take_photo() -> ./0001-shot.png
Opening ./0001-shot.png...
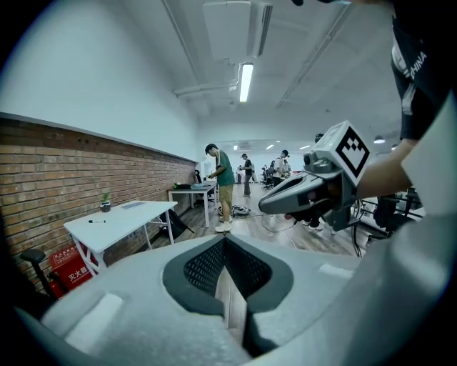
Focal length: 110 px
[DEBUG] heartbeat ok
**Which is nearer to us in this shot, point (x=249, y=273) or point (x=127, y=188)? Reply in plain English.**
Point (x=249, y=273) sits closer.

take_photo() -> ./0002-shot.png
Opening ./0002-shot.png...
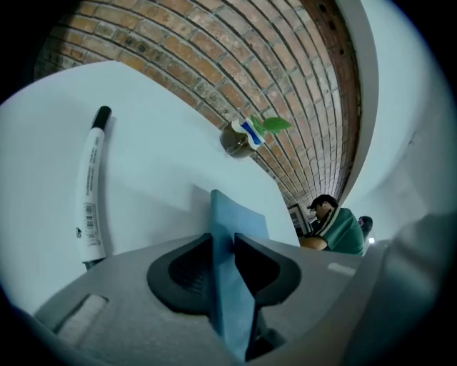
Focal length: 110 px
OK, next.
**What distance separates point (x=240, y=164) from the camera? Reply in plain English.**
29 cm or so.

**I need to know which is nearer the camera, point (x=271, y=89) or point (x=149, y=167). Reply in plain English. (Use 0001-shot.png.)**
Point (x=149, y=167) is the nearer one.

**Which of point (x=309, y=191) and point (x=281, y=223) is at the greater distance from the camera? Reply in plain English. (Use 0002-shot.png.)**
Point (x=309, y=191) is further.

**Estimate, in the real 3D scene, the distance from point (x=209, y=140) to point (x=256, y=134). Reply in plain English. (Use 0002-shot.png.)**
Close to 10 cm.

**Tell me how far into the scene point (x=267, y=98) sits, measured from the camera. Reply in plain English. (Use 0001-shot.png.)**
I'd estimate 273 cm.

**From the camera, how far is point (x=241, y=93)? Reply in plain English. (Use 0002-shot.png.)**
Estimated at 32 cm.

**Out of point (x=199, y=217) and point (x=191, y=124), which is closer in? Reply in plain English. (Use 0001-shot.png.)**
Pretty sure it's point (x=199, y=217).

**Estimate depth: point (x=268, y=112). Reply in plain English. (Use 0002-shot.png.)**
It's about 38 cm away.

